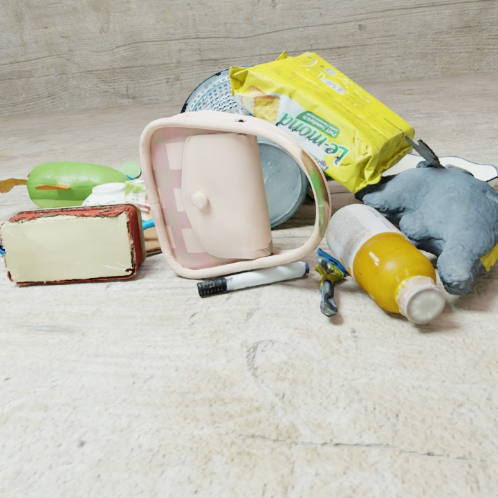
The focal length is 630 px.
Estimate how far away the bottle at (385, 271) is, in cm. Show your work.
Opposite edges: (334, 213), (437, 316)
Actual size ≈ 14.8 cm
Size in the image = √((437 − 334)² + (316 − 213)²) = 146 px
Depth = focal length × actual size ÷ size in the image = 630 × 14.8 ÷ 146 = 63.9 cm
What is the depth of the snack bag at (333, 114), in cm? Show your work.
Opposite edges: (233, 66), (378, 182)
Actual size ≈ 24.9 cm
Size in the image = √((378 − 233)² + (182 − 66)²) = 186 px
Depth = focal length × actual size ÷ size in the image = 630 × 24.9 ÷ 186 = 84.3 cm
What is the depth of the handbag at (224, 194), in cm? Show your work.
Opposite edges: (147, 194), (329, 194)
Actual size ≈ 20.2 cm
Size in the image = 329 − 147 = 182 px
Depth = focal length × actual size ÷ size in the image = 630 × 20.2 ÷ 182 = 69.9 cm
